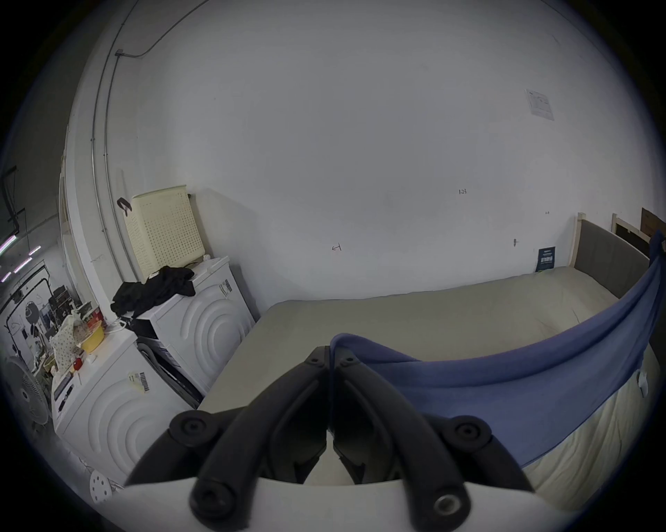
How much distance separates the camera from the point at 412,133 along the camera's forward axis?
67.4cm

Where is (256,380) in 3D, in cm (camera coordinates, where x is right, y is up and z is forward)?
(-27.8, -41.1, 59.9)

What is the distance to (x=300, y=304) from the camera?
1026 mm

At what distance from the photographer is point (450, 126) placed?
24.35 inches

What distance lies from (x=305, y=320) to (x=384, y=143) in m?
0.873

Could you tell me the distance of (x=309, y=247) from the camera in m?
0.992

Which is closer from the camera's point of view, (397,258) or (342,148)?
(342,148)

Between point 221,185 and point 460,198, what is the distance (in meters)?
1.234

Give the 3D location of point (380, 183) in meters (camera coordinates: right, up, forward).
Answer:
(0.207, 0.368, 0.796)

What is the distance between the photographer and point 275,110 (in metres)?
0.719

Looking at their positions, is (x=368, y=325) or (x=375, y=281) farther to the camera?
(x=375, y=281)

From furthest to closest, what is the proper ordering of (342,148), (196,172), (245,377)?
(196,172), (342,148), (245,377)

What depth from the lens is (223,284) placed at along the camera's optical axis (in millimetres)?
923

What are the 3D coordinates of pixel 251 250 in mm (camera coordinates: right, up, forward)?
(-472, 92, 1068)

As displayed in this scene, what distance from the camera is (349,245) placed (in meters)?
0.945

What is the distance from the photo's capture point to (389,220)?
0.858 meters

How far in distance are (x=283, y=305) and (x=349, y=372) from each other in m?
1.011

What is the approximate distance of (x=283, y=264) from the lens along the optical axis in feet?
3.490

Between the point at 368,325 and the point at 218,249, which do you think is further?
the point at 218,249

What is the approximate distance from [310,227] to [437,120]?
78.7 centimetres

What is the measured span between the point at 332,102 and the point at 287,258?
2.688ft

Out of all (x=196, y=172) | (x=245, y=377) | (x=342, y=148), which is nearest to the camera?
(x=245, y=377)

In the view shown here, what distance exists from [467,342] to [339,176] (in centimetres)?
84.3
